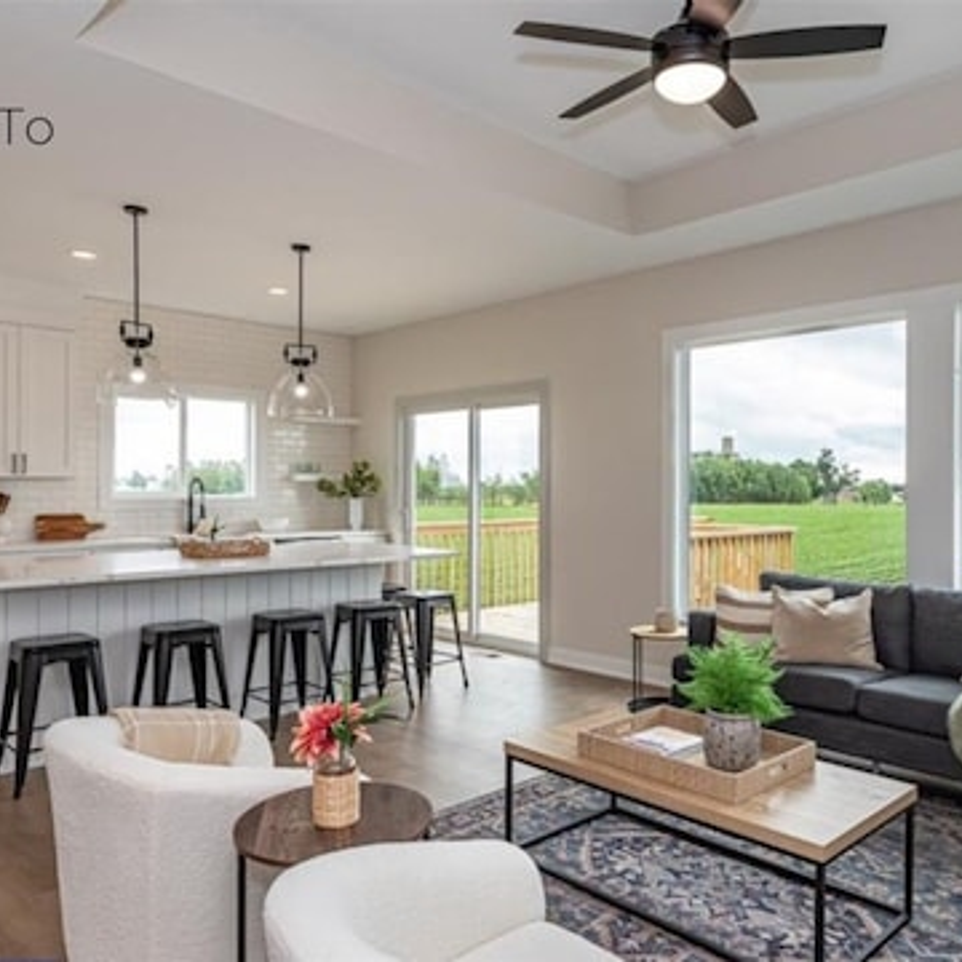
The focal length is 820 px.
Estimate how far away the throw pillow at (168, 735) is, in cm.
223.0
